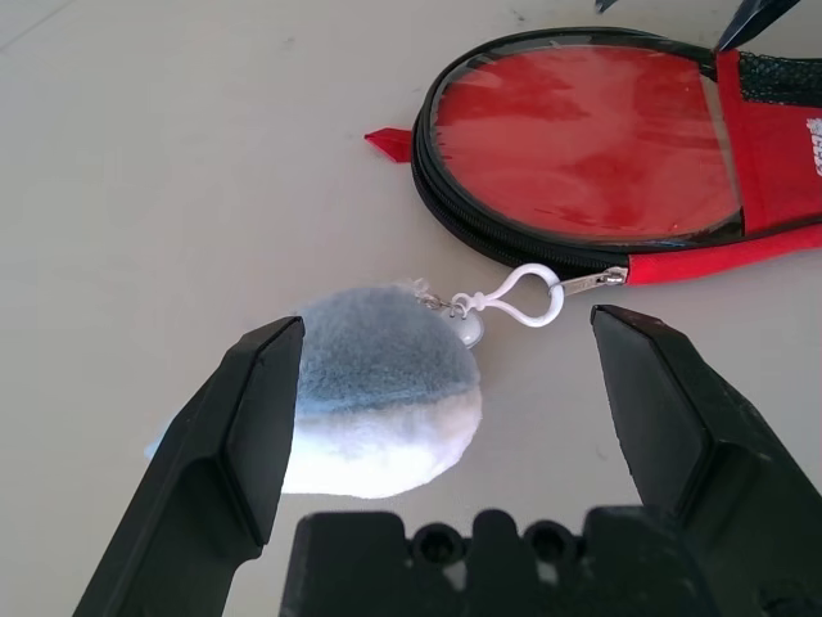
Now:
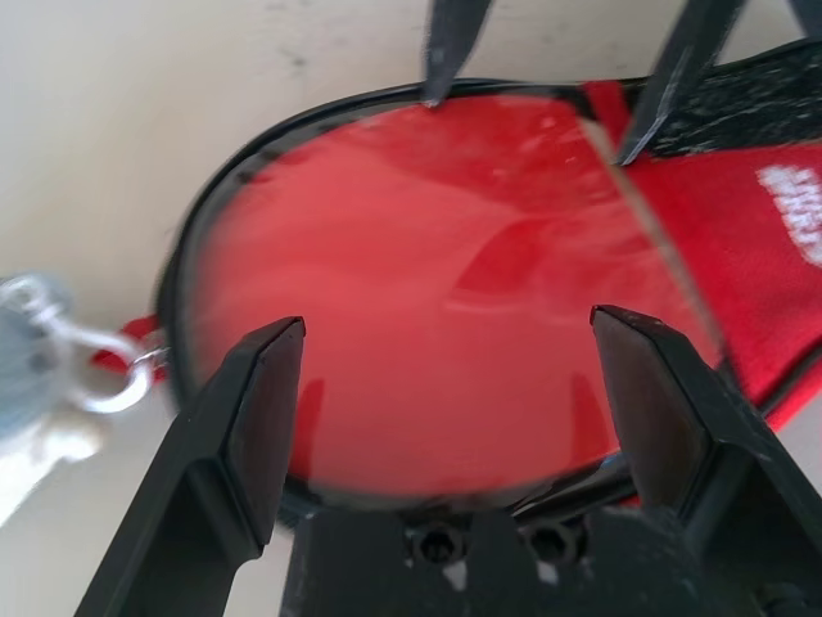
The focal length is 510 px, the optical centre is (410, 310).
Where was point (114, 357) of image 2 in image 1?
[382, 153]
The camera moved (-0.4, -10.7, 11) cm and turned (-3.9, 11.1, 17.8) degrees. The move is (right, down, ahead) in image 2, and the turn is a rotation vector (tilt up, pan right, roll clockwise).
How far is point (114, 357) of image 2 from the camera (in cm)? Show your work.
Match in image 1: (382, 153)
Lens distortion: small
With the camera's turn undone = (382, 153) rotated by (3.9, -11.1, -17.8) degrees = (224, 141)
Disparity in y = 141 - 357 = -216 px
Pixels from centre = 141 - 310 = -169 px
Depth = (focal length · move down - pixels from centre · move ahead) / disparity = (510 · (-10.7) - (-169) · 11) / (-216) = (-5457 - (-1859)) / (-216) = -3598 / (-216) = 16.7 cm
